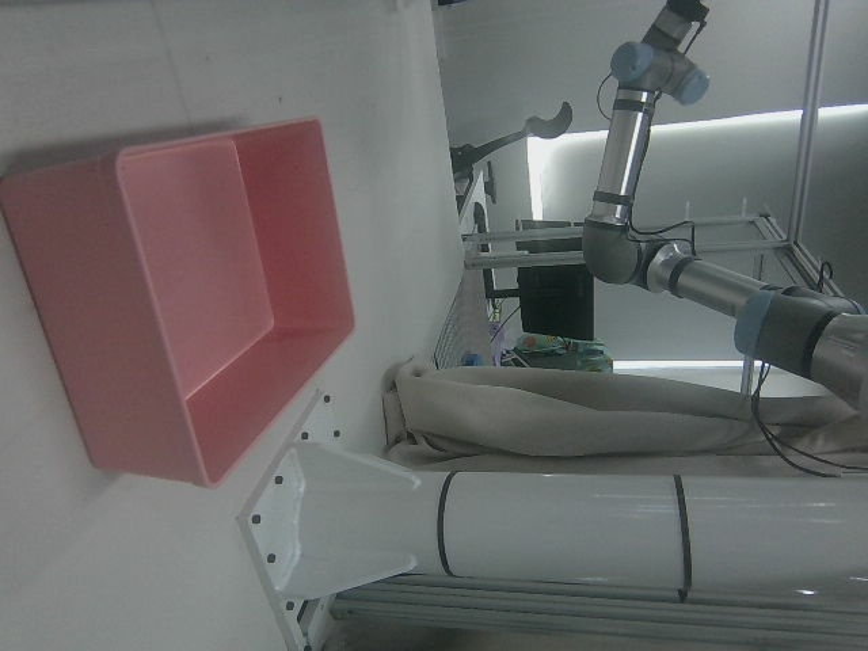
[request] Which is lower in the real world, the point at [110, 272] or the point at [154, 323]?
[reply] The point at [110, 272].
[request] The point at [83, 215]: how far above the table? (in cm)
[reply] About 6.7 cm.
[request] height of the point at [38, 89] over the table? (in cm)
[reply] About 0.0 cm.
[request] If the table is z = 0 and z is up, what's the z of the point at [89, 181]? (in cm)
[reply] About 8.0 cm.
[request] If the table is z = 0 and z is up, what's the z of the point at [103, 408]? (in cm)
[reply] About 3.1 cm.
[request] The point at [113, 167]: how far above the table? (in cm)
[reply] About 10.1 cm.
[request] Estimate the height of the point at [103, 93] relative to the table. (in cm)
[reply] About 0.0 cm.
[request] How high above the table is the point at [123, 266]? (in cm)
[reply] About 8.7 cm.
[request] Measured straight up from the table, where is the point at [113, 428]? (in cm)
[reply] About 3.3 cm.
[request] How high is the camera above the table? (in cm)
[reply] About 36.9 cm.
